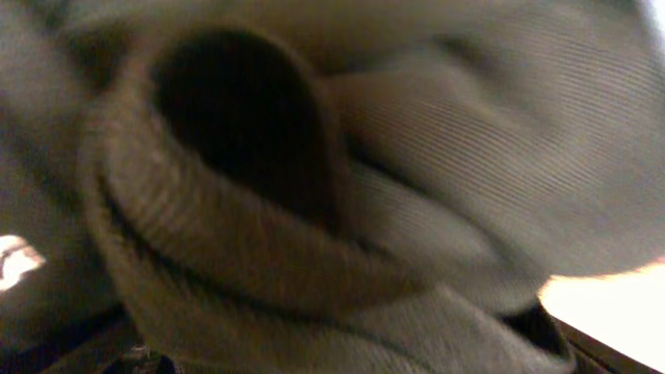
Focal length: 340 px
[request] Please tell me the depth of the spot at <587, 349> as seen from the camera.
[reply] It's about 6.4 centimetres away.
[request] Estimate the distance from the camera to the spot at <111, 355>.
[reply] Estimated at 7.1 centimetres.
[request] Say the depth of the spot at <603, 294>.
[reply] It's roughly 9.5 centimetres from the lens.
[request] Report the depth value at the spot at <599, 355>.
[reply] I'd estimate 6.2 centimetres.
